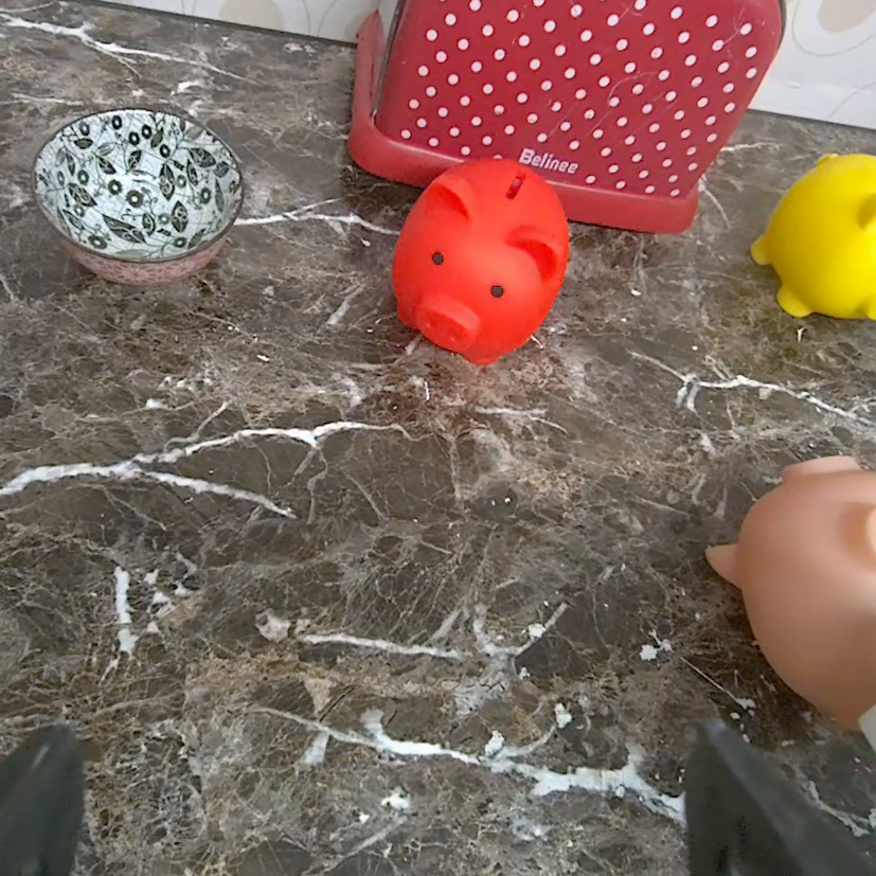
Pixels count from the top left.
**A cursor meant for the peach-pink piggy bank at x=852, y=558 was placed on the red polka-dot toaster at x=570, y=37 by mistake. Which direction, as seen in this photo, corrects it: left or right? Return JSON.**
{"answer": "right"}

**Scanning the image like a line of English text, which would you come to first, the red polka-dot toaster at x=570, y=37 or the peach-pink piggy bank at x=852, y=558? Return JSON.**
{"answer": "the red polka-dot toaster"}

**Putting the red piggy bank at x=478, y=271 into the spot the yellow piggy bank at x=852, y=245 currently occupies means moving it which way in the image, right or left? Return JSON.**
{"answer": "right"}

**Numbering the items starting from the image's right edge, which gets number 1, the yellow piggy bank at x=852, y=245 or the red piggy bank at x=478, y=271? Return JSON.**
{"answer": "the yellow piggy bank"}

